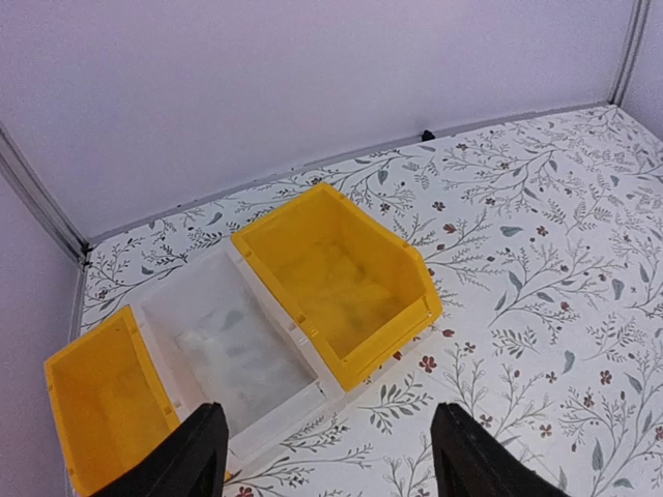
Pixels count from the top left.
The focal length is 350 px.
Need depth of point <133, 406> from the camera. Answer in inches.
12.1
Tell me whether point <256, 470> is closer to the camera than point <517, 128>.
Yes
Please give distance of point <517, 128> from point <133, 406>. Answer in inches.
27.5
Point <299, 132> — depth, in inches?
19.8
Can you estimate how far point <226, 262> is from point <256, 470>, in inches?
8.0
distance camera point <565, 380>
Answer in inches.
10.9
